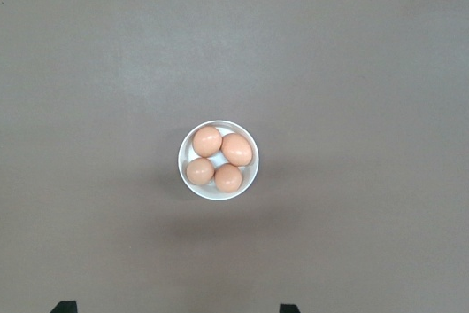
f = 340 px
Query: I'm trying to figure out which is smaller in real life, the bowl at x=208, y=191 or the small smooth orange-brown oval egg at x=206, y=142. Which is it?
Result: The small smooth orange-brown oval egg
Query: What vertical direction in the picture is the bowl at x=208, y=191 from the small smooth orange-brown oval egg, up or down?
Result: Down
